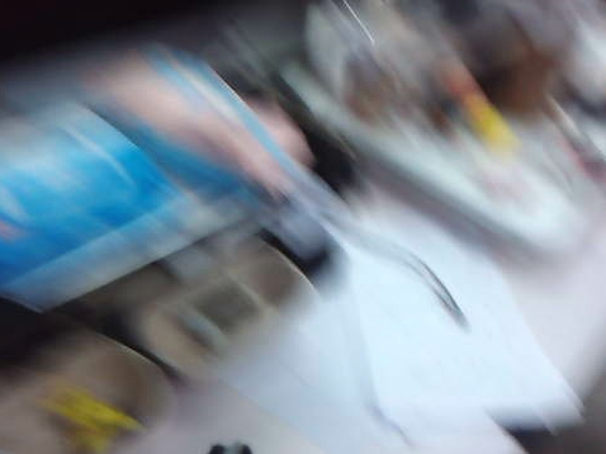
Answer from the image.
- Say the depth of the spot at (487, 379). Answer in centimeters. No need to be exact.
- 64 cm
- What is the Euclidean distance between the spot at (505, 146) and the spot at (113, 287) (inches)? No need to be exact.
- 26 in
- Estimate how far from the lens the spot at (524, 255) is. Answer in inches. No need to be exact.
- 30 in
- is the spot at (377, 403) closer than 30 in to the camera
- Yes
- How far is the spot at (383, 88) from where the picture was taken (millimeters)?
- 843 mm
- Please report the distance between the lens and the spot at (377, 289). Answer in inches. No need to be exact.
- 29 in
